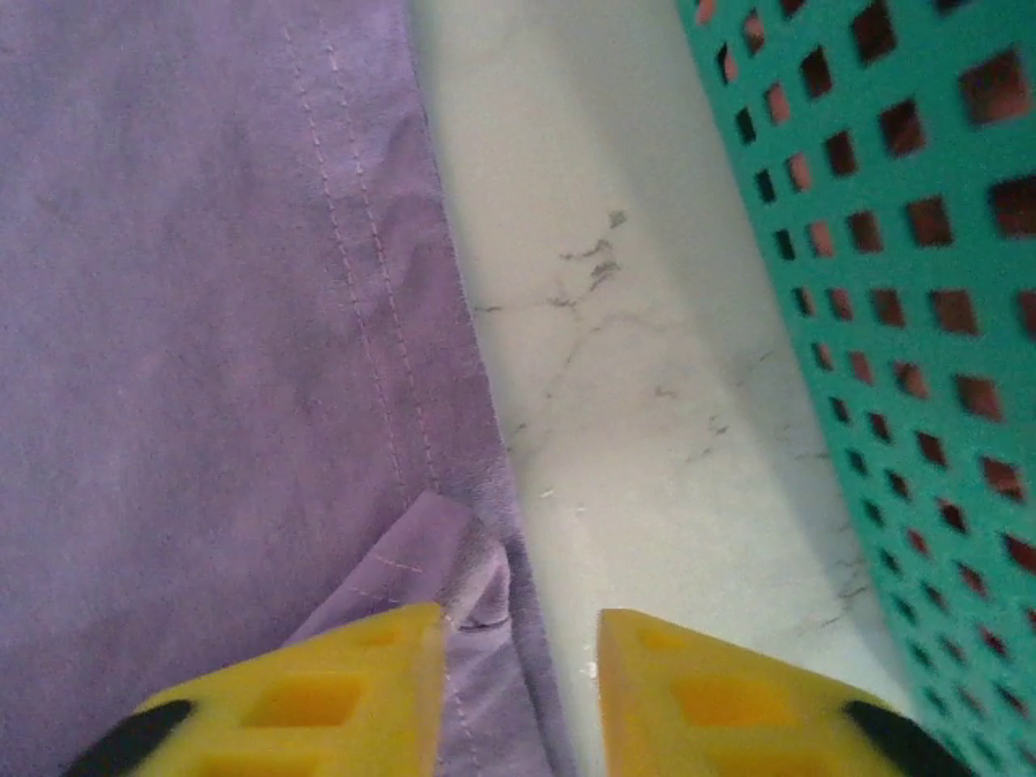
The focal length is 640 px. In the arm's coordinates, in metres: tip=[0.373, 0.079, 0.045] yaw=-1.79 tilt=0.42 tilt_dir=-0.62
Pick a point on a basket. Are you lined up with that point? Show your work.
Basket: at (876, 122)
Spot straight below the gripper: (496, 577)
Error right in the picture ≈ 0.036 m
Error up in the picture ≈ 0.067 m
Picture right, in the arm's axes = (cos(yaw), sin(yaw)) = (cos(-1.79), sin(-1.79)) = (-0.217, -0.976)
Picture up, in the arm's axes = (-sin(yaw), cos(yaw)) = (0.976, -0.217)
Move = error right × picture right + error up × picture up = 0.036 × (-0.217, -0.976) + 0.067 × (0.976, -0.217) = (0.058, -0.050) m
New position = tip + move = (0.373, 0.079) + (0.058, -0.050) = (0.431, 0.029) m
Distance to move = √(0.058² + (-0.050)²) = 0.077 m
Lined up (within 0.02 m)? 0.077 ≥ 0.02, so no
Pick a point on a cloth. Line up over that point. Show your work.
Cloth: at (243, 376)
Spot straight below the gripper: (496, 577)
Error right in the picture ≈ -0.046 m
Error up in the picture ≈ 0.038 m
Picture right, in the arm's axes = (cos(yaw), sin(yaw)) = (cos(-1.79), sin(-1.79)) = (-0.217, -0.976)
Picture up, in the arm's axes = (-sin(yaw), cos(yaw)) = (0.976, -0.217)
Move = error right × picture right + error up × picture up = -0.046 × (-0.217, -0.976) + 0.038 × (0.976, -0.217) = (0.047, 0.037) m
New position = tip + move = (0.373, 0.079) + (0.047, 0.037) = (0.420, 0.116) m
Distance to move = √(0.047² + 0.037²) = 0.060 m
Already lined up (within 0.02 m)? 0.060 ≥ 0.02, so no
